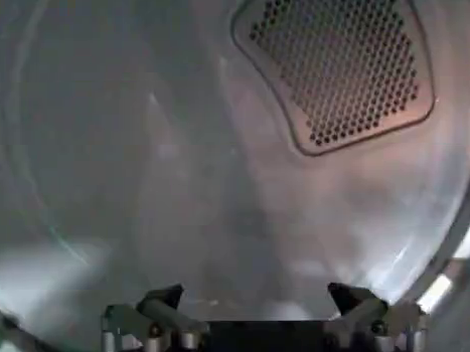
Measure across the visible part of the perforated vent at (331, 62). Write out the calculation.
True span ~ 16.6 cm
Edge pixels: (268, 83), (423, 32)
Span in pixels = sqrt((423 - 268)**2 + (83 - 32)**2) = 163 px
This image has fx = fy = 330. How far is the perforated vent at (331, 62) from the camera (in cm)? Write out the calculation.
Depth = focal length * true span / span in pixels = 330 * 16.6 / 163 = 33.6 cm
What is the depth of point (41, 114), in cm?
35.3
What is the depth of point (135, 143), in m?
0.36
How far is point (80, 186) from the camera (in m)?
0.37
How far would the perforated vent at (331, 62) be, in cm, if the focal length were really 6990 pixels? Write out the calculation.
Depth = focal length * true span / span in pixels = 6990 * 16.6 / 163 = 711.9 cm
